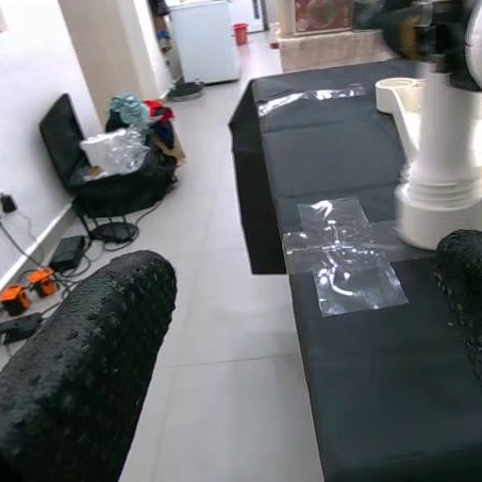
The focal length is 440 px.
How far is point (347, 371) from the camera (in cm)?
22.5
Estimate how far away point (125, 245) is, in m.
1.723
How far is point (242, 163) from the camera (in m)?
0.941
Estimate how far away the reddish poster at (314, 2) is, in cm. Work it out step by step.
Physical size ≈ 18.1 cm
Edges: (294, 2), (352, 2)
Size in pixels = 352 − 294 = 58 px
Depth = focal length × physical size ÷ size in pixels = 440 × 18.1 ÷ 58 = 137.3 cm
